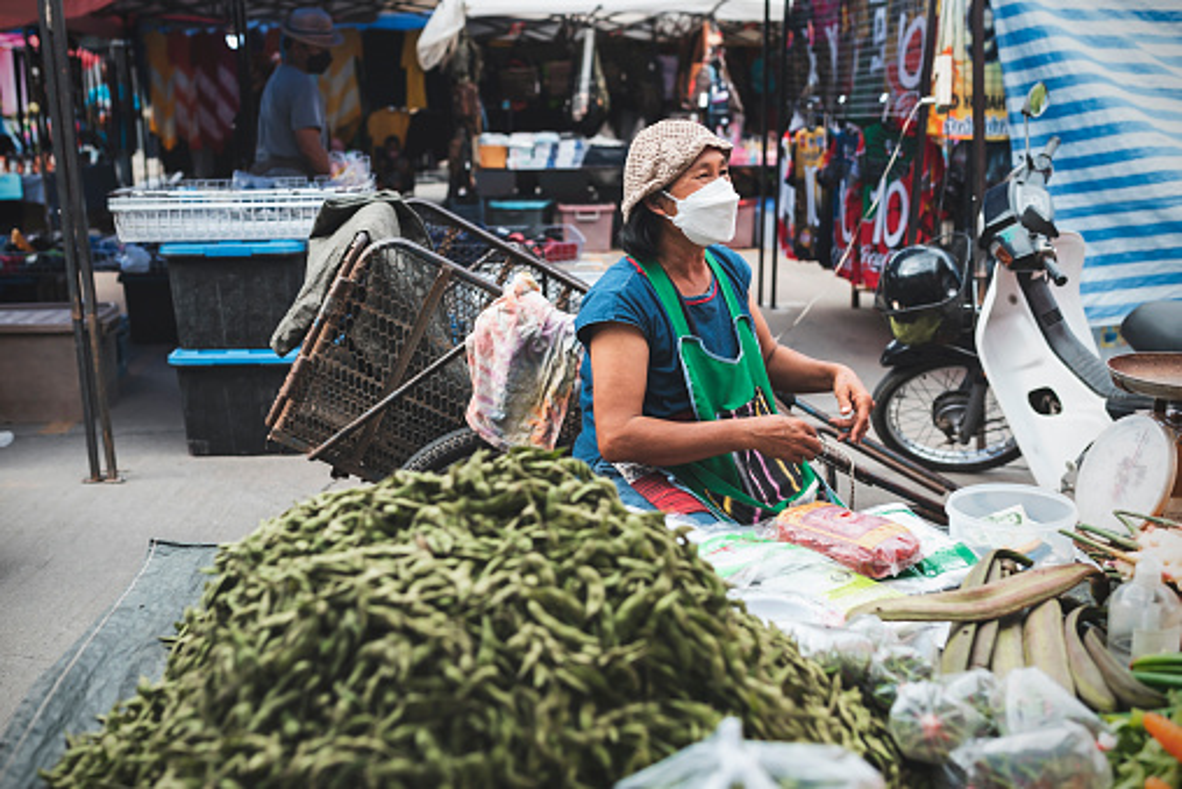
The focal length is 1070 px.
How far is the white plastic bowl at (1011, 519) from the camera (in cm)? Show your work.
Edges: (944, 509), (1075, 526)
Actual size ≈ 32.8 cm
Size in the image = sqrt((1075 - 944)^2 + (526 - 509)^2) = 132 px
Distance = focal length * actual size / size in the image = 1070 * 32.8 / 132 = 265.9 cm
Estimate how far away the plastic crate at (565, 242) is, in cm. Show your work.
Edges: (540, 242), (585, 242)
Actual size ≈ 26.7 cm
Size in the image = 585 - 540 = 45 px
Distance = focal length * actual size / size in the image = 1070 * 26.7 / 45 = 634.9 cm
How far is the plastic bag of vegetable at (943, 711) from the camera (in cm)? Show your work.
Edges: (887, 718), (994, 718)
Actual size ≈ 16.6 cm
Size in the image = 994 - 887 = 107 px
Distance = focal length * actual size / size in the image = 1070 * 16.6 / 107 = 166.0 cm
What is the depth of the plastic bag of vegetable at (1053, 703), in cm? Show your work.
Edges: (1002, 720), (1105, 726)
Actual size ≈ 15.9 cm
Size in the image = sqrt((1105 - 1002)^2 + (726 - 720)^2) = 103 px
Distance = focal length * actual size / size in the image = 1070 * 15.9 / 103 = 165.2 cm
